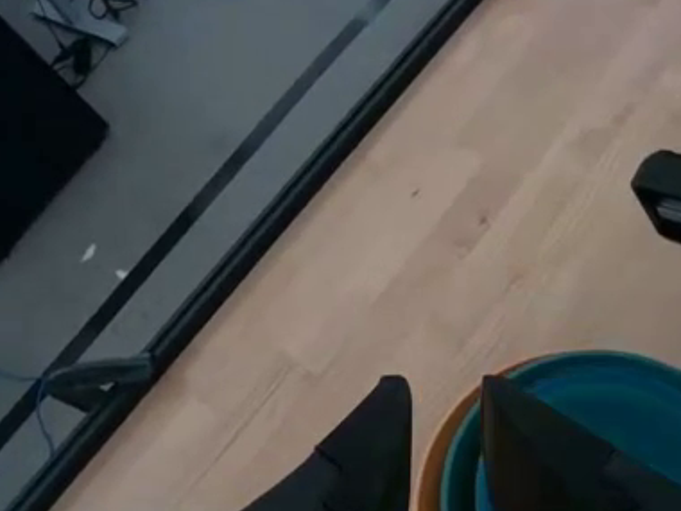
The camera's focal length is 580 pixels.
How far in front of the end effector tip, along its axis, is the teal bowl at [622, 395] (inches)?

6.8 inches

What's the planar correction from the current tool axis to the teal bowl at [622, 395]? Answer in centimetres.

10.6 centimetres right / 9.2 centimetres down

